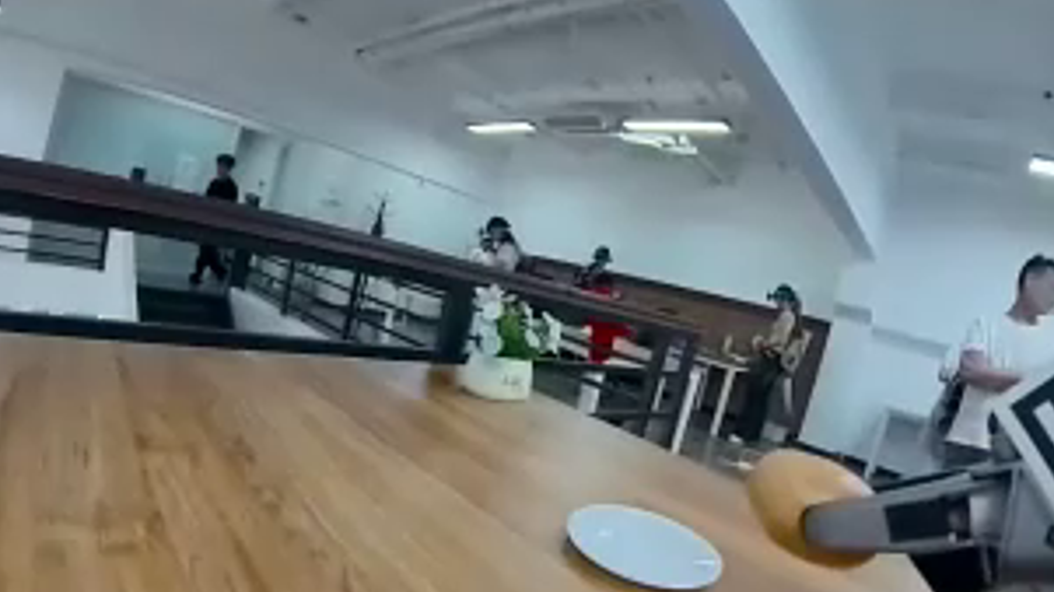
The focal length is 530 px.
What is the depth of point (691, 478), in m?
0.770
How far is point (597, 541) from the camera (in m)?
0.476
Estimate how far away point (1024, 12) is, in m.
2.365
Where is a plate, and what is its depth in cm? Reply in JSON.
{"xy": [646, 548], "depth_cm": 48.8}
